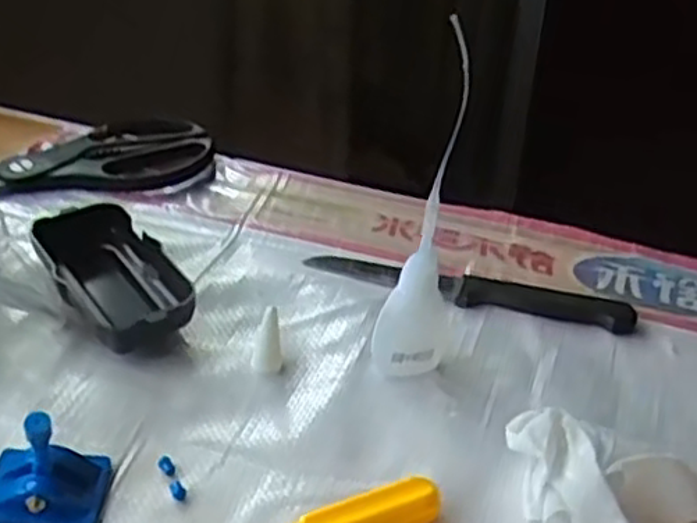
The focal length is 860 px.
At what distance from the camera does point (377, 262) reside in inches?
19.32

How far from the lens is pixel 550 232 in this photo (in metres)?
0.53

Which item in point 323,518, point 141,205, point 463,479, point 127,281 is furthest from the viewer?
point 141,205

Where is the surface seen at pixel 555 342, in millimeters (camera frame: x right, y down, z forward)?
(106, 42, 438)

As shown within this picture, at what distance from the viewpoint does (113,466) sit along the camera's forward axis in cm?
36.3

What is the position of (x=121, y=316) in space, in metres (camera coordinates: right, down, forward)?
(-0.120, 0.029, 0.460)

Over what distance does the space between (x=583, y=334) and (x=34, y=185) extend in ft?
1.14

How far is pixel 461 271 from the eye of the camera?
49.0cm

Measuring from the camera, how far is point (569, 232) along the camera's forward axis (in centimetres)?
52.8

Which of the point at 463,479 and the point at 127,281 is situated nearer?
the point at 463,479

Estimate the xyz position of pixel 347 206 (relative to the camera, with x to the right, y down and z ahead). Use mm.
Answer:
(-1, -35, 546)

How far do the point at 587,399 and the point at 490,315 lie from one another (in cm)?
7.4

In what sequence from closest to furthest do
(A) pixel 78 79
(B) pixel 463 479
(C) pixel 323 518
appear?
1. (C) pixel 323 518
2. (B) pixel 463 479
3. (A) pixel 78 79

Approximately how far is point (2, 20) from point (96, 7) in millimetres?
190

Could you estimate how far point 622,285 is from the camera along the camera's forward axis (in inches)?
19.21

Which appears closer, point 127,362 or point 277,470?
point 277,470

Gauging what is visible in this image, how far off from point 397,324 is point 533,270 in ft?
0.44

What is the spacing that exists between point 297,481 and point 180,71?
5.594ft

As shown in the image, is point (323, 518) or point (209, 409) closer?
point (323, 518)

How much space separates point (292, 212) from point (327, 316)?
0.11 m

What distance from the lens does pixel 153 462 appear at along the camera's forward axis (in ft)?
1.19

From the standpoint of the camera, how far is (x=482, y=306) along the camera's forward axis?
459 millimetres

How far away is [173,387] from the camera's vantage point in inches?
15.97
